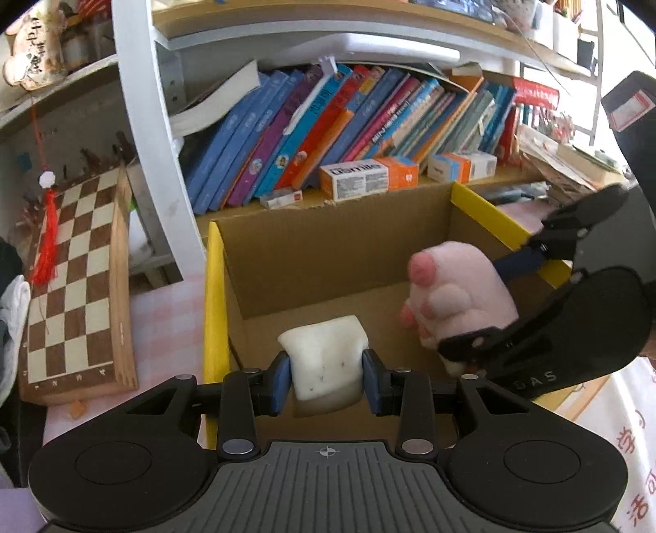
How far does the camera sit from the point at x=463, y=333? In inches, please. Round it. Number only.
7

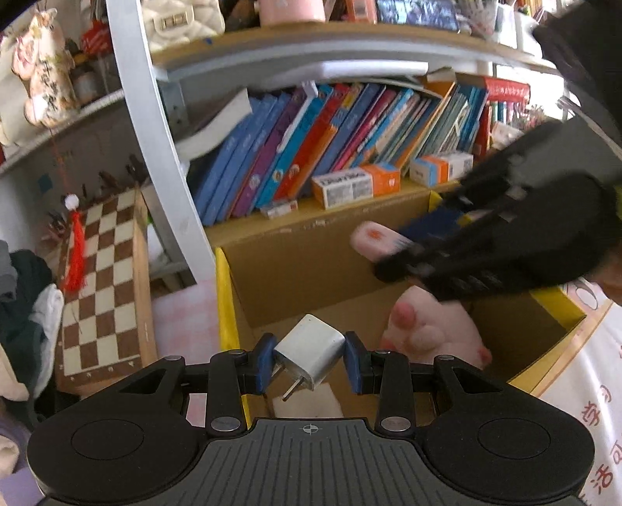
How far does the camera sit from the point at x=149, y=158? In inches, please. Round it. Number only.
12

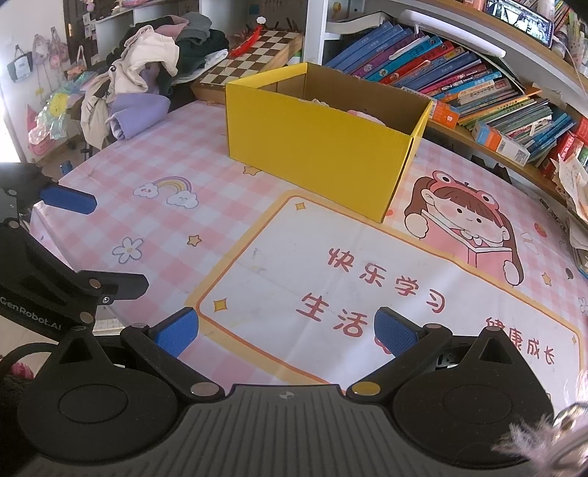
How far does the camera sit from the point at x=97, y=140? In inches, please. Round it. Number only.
23

